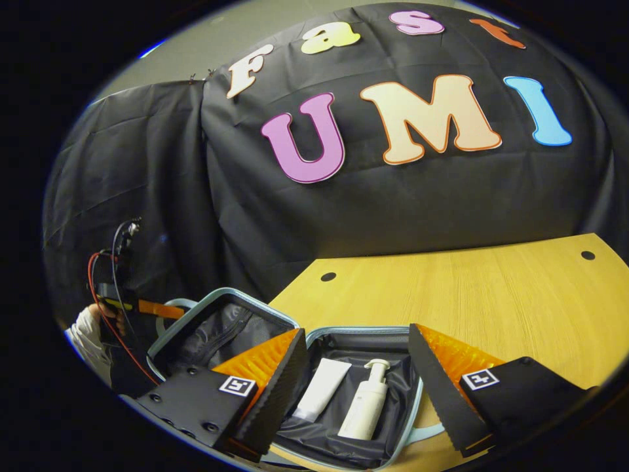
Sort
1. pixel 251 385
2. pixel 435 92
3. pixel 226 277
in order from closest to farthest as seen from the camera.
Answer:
1. pixel 251 385
2. pixel 435 92
3. pixel 226 277

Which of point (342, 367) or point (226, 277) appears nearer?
point (342, 367)

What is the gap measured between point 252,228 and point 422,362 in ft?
2.968

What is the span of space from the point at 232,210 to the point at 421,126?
84.1cm

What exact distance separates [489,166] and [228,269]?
113.4 centimetres

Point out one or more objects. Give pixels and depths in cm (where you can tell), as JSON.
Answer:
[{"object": "wooden table", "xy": [492, 295], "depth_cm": 34.3}, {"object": "white tube", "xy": [324, 390], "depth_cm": 26.4}, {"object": "white pump bottle", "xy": [364, 406]}, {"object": "lid", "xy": [217, 331]}]

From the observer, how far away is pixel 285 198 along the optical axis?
792mm

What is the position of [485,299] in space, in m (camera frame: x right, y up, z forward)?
(0.384, -0.170, 0.343)

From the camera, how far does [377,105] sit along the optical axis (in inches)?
20.18

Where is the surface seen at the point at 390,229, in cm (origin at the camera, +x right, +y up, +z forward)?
(25.5, 2.7, 67.0)

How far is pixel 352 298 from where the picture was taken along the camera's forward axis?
55.2cm

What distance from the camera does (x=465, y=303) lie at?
36.6 centimetres

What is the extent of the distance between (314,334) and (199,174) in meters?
0.859

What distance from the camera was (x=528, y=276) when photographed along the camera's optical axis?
32.2 cm

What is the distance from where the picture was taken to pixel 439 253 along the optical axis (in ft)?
2.032

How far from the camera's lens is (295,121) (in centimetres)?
64.1

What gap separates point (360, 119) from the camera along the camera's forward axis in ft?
1.821

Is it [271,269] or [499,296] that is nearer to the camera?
[499,296]
